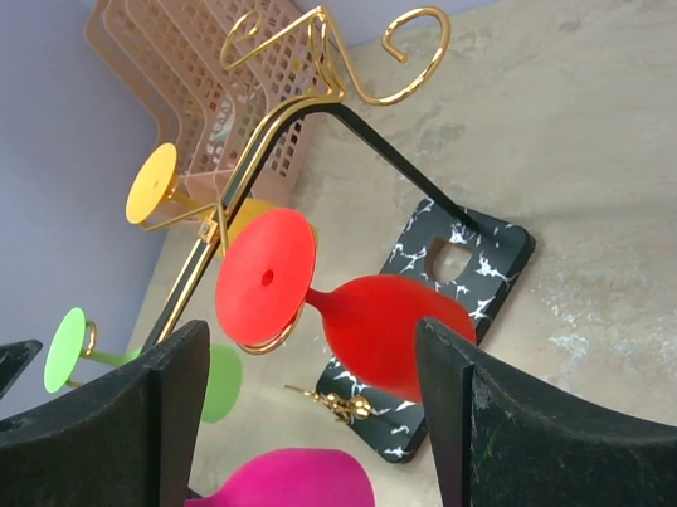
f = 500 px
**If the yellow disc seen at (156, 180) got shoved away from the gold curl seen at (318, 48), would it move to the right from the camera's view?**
no

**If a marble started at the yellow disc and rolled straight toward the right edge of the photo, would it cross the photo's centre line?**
yes

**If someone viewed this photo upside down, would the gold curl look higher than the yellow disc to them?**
no

